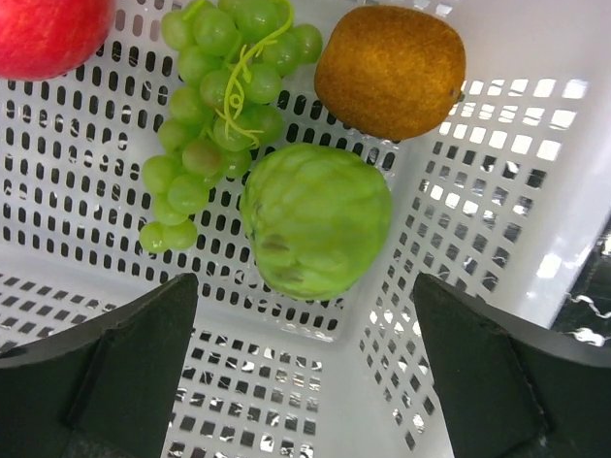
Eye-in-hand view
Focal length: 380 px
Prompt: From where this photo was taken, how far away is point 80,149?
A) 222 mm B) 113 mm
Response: A

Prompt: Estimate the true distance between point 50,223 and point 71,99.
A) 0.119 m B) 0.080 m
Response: B

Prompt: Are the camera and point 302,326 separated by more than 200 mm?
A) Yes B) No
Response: A

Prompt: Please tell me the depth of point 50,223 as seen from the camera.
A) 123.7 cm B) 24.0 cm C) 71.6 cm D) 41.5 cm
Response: B

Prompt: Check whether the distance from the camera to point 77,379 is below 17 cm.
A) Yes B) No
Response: A

